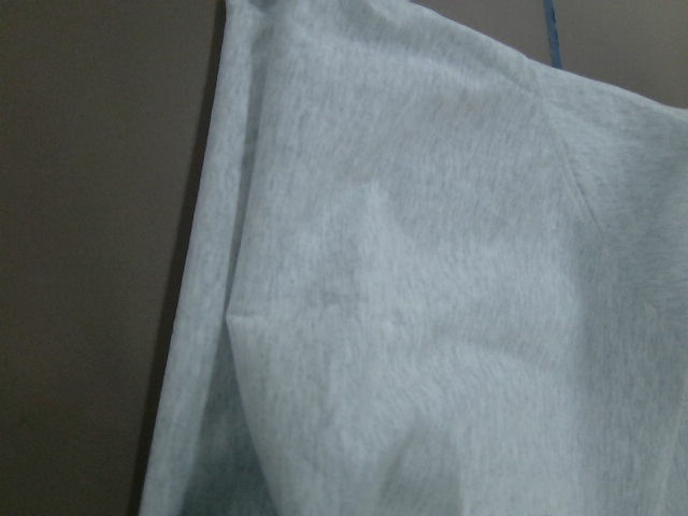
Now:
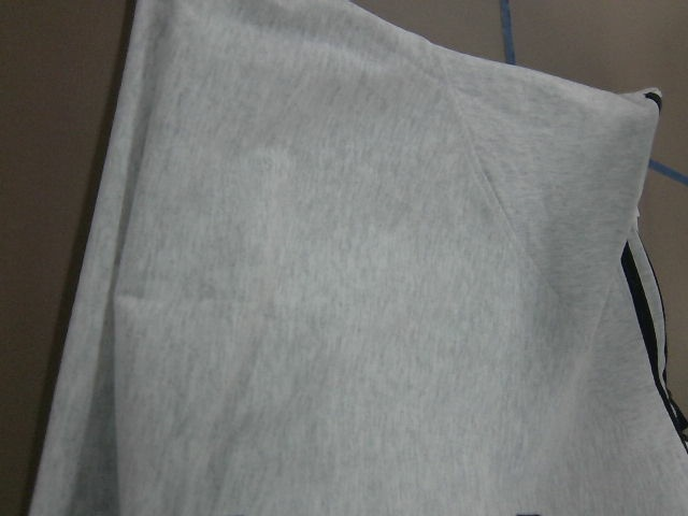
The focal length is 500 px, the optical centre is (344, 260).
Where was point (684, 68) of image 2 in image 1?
out of view
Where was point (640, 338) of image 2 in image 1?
out of view
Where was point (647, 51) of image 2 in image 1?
out of view
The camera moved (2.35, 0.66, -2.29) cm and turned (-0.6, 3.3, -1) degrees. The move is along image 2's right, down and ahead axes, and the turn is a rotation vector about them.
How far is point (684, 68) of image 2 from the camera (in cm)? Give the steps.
Match in image 1: out of view, so can't triangulate
Depth by eye ≈ 52.9 cm
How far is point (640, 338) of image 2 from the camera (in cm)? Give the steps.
Match in image 1: out of view, so can't triangulate
Depth by eye ≈ 35.5 cm
